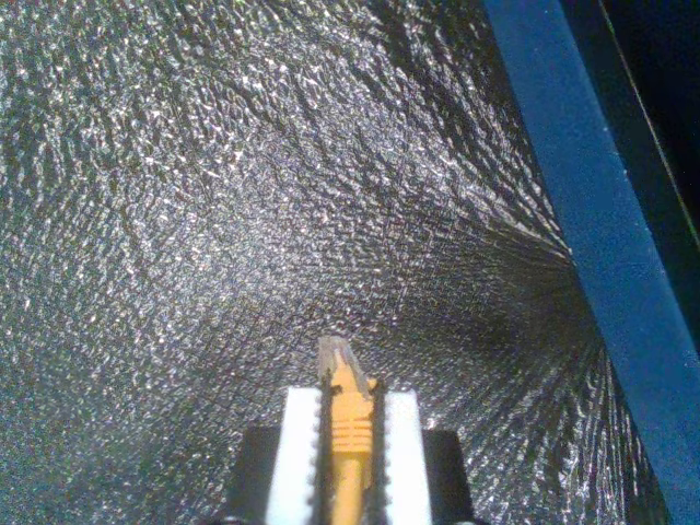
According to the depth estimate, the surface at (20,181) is 0.388 m from the camera.
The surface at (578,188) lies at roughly 0.425 m from the camera.
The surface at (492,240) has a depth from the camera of 0.409 m.
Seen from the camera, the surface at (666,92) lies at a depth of 0.426 m.
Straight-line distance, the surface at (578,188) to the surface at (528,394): 0.135 m.
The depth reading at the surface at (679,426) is 0.405 m.
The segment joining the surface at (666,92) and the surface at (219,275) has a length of 0.302 m.
